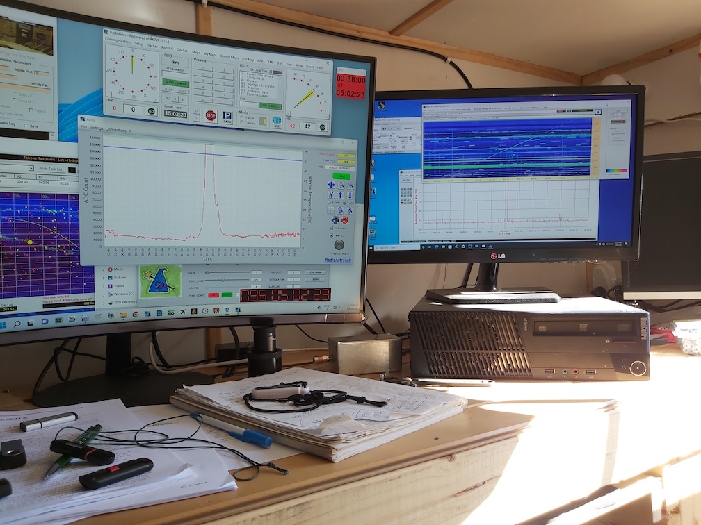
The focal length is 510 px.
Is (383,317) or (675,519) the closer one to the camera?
(675,519)

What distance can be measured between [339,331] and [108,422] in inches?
29.6

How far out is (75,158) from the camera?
31.2 inches

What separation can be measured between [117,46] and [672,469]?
1.14 meters

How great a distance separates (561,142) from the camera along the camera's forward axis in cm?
104

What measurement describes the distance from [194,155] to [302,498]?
611mm

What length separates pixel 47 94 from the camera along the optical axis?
0.77 meters

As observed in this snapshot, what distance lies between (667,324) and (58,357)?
1.43 m

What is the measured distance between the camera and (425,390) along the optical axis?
2.56 ft

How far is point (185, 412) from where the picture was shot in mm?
713

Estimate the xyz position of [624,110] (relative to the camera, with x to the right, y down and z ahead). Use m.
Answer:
(0.56, -0.31, 1.04)

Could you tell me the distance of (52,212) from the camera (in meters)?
0.78

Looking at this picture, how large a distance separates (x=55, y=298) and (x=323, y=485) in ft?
1.77

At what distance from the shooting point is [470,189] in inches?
41.3

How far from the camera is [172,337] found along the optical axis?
1.12 metres

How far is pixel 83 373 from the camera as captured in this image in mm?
1021

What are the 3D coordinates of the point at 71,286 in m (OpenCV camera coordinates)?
(-0.44, 0.04, 0.80)

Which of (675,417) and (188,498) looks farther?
(675,417)

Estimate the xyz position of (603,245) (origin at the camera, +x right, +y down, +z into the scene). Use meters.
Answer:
(0.53, -0.04, 1.05)

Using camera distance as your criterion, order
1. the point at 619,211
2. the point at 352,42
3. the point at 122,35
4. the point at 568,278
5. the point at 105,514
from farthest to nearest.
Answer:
the point at 568,278 → the point at 352,42 → the point at 619,211 → the point at 122,35 → the point at 105,514

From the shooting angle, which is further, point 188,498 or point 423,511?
point 423,511

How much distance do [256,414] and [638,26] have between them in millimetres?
1485

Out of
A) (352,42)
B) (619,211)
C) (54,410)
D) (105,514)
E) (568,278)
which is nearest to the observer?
(105,514)
